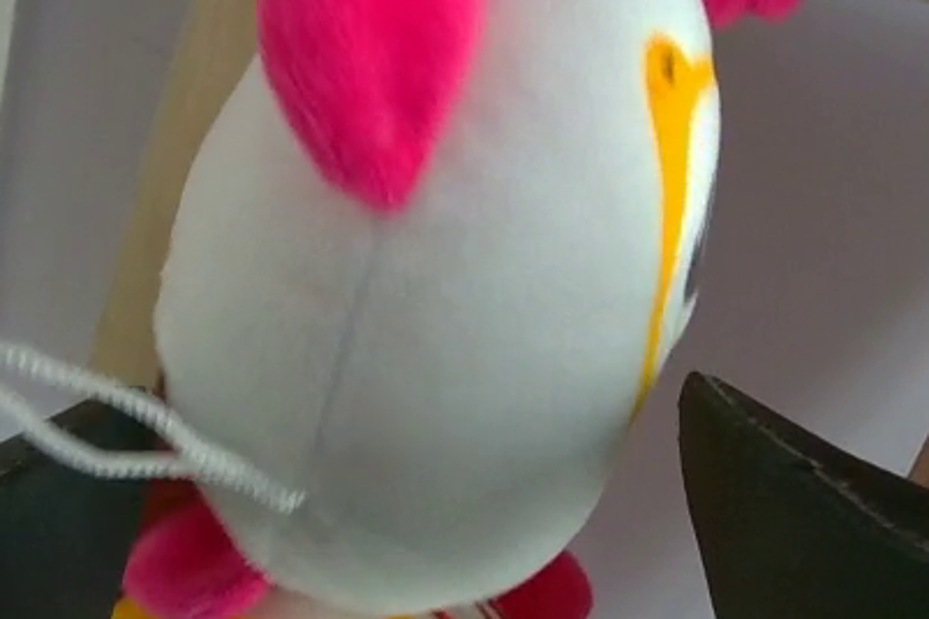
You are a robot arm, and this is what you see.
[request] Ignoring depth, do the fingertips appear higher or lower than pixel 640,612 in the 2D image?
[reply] Higher.
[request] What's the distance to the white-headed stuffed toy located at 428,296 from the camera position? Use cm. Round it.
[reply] 12 centimetres.
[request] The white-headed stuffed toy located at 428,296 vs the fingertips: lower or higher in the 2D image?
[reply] Higher.
